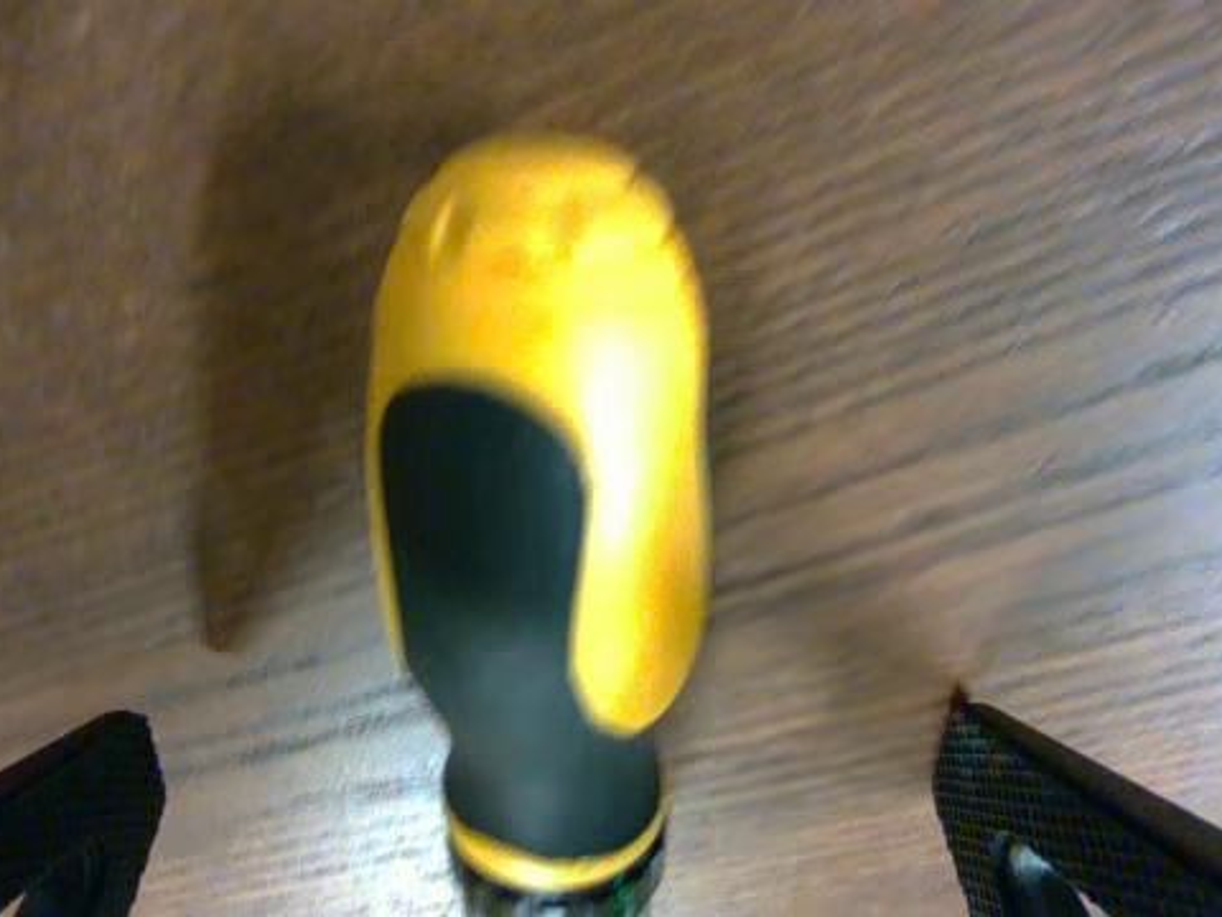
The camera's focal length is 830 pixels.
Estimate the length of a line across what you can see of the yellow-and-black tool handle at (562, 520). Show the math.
True size ≈ 2.7 cm
Endpoints: (372, 520), (706, 520)
Size in the image = 706 - 372 = 334 px
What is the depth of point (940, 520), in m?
0.088
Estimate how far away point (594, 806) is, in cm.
7.6
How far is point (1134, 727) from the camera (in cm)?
9.3
